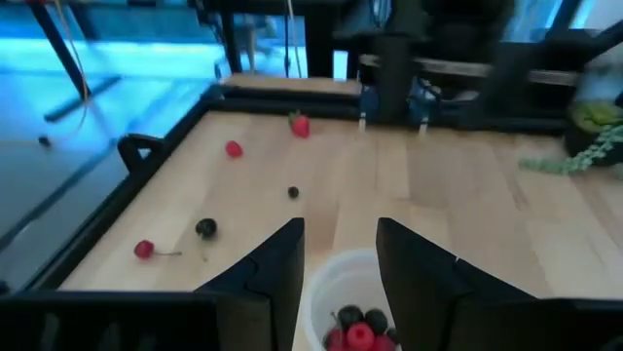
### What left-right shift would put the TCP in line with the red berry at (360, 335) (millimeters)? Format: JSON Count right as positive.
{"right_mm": 29}

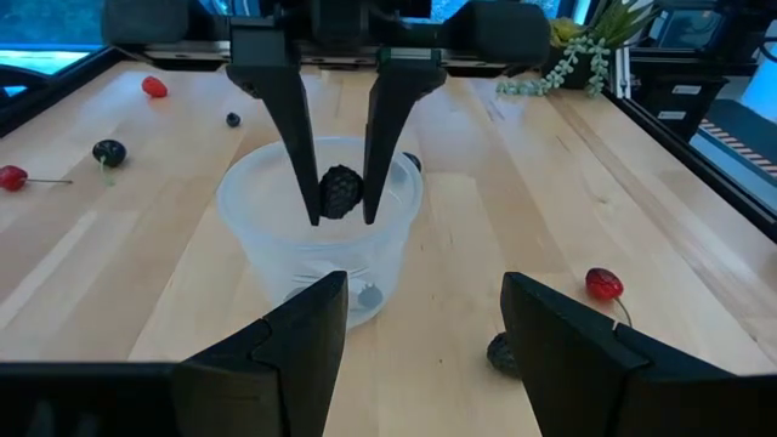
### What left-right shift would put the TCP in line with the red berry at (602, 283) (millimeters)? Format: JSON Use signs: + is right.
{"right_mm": 128}

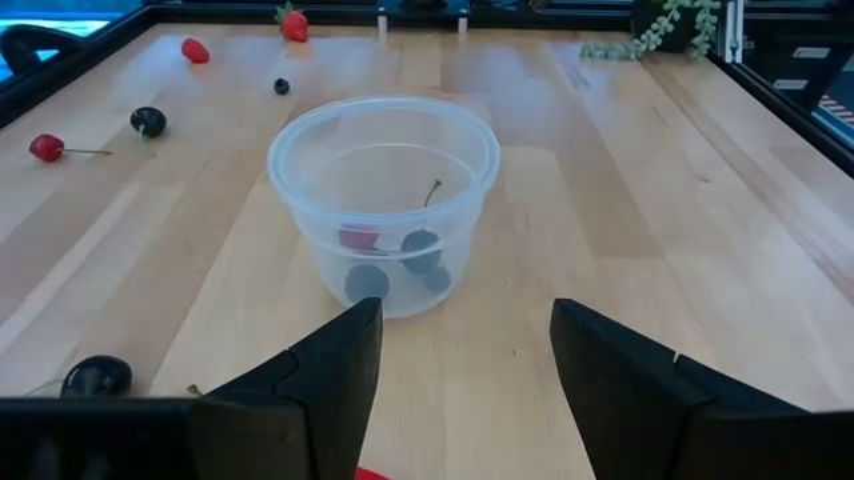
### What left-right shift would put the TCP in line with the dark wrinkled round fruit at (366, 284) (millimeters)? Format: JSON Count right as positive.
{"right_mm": -41}

